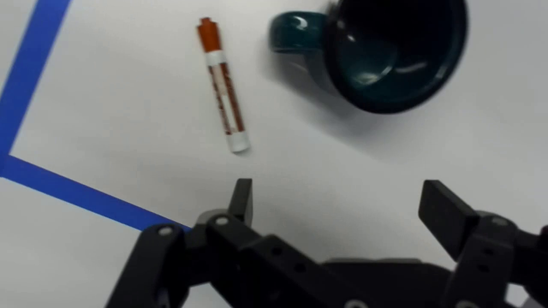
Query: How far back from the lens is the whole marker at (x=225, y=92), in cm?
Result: Its depth is about 28.1 cm.
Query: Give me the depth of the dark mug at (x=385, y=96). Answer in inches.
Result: Roughly 8.9 in from the viewpoint.
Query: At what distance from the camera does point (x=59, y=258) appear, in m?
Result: 0.318 m or so.
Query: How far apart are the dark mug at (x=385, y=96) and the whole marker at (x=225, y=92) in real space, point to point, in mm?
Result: About 136 mm.
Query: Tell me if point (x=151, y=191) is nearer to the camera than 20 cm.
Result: Nope.
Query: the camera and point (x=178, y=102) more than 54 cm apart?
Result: Nope.
